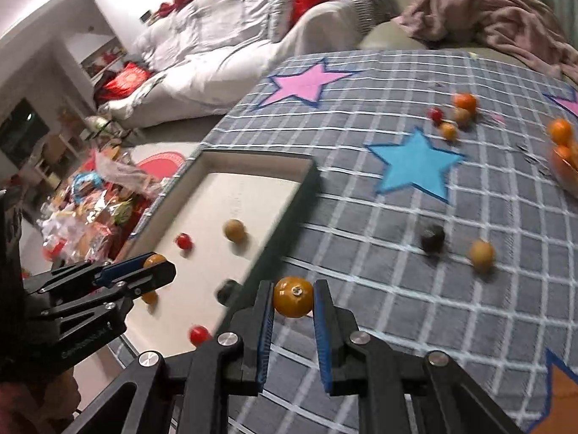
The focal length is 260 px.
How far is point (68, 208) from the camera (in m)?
0.742
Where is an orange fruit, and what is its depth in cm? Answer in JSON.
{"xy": [293, 297], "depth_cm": 10.7}
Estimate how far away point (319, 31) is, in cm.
77.0
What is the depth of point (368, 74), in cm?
43.7
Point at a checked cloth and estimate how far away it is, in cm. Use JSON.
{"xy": [383, 316], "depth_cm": 20.3}
